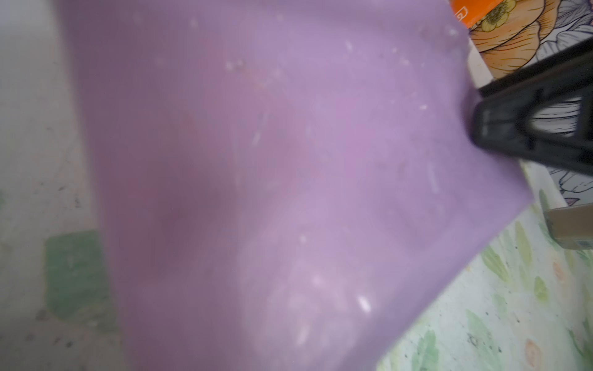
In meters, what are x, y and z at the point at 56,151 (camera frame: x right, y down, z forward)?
(-0.093, -0.010, 0.083)

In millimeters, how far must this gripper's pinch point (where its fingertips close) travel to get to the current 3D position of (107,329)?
67

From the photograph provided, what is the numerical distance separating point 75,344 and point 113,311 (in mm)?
12

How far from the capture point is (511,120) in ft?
0.230

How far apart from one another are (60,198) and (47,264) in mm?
22

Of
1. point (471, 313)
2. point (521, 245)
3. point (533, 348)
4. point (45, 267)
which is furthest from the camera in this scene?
point (521, 245)

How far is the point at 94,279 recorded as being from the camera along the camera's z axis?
0.251ft

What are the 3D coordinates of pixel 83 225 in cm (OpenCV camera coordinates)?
(-7.9, 1.7, 8.0)

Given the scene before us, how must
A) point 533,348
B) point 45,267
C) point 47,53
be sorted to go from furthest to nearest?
point 533,348 → point 47,53 → point 45,267

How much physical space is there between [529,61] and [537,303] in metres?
0.462

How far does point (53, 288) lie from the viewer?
0.235 ft

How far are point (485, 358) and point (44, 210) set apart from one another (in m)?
0.273

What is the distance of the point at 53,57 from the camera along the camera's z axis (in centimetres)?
9.3

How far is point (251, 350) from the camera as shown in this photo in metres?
0.061

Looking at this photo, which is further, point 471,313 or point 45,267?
point 471,313

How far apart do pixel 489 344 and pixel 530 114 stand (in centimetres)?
18.4

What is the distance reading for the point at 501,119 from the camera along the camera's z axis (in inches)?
2.78

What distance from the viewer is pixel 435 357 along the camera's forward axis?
5.30 inches

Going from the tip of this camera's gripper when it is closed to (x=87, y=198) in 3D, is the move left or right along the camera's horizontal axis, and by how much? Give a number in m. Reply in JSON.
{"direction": "left", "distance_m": 0.079}

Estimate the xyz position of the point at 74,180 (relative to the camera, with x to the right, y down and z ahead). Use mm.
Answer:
(-86, 1, 83)

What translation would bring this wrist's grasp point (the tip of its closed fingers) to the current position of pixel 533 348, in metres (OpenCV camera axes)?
(0.219, 0.091, 0.092)

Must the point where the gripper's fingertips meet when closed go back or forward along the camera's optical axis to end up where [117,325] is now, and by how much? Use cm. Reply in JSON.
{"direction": "back", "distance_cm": 1.9}

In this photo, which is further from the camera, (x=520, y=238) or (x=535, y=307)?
(x=520, y=238)

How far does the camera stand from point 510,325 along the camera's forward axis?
181 mm

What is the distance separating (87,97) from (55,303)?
0.077 m

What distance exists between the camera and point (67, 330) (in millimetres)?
70
